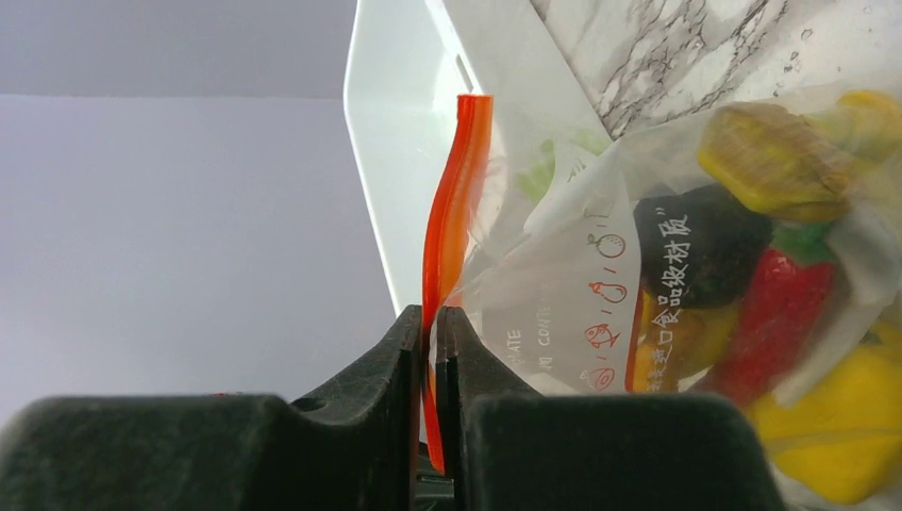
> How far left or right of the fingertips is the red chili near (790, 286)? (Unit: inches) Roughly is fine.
About 6 inches to the right.
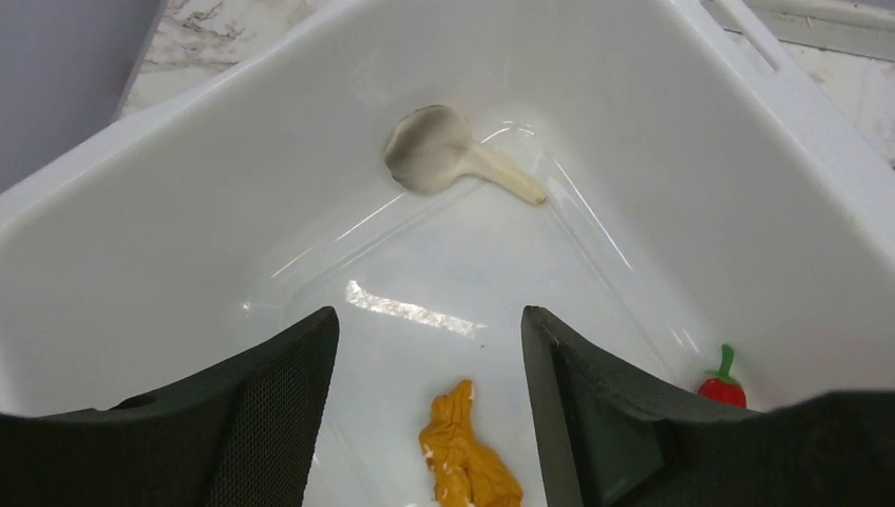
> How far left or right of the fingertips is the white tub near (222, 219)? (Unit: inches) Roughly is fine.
About 5 inches to the left.
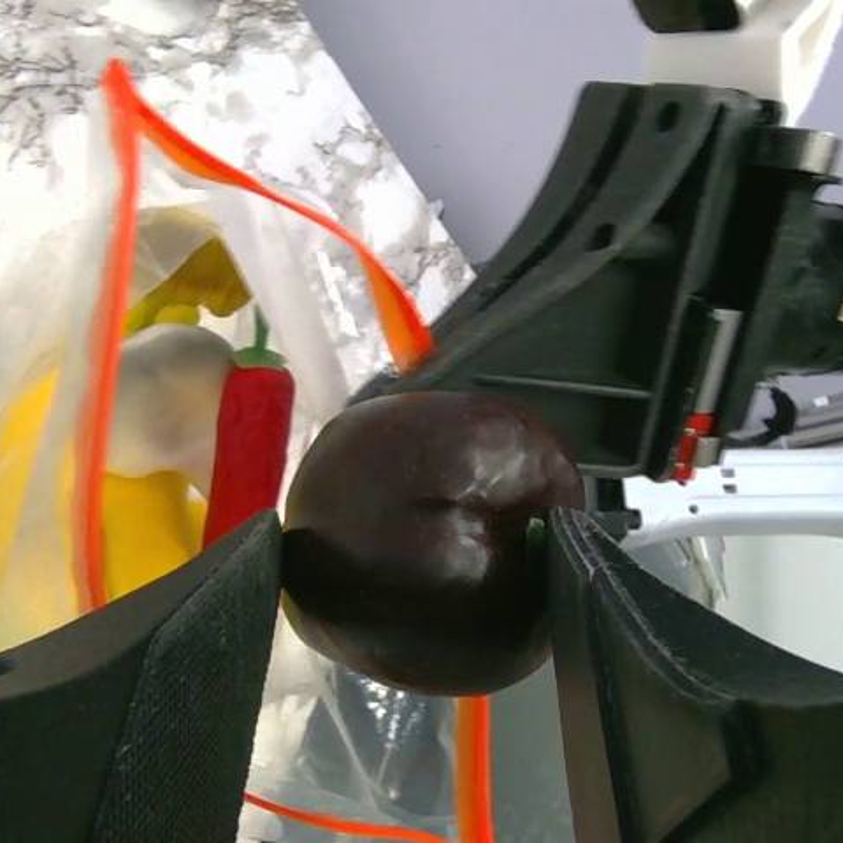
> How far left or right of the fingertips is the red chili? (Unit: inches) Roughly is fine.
About 2 inches to the left.
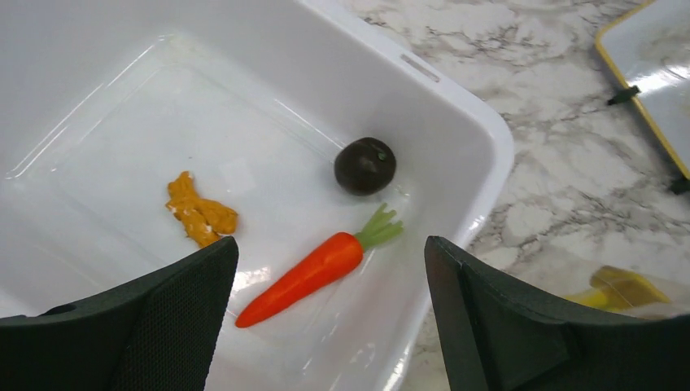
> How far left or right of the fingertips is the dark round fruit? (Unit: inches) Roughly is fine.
About 1 inch to the right.
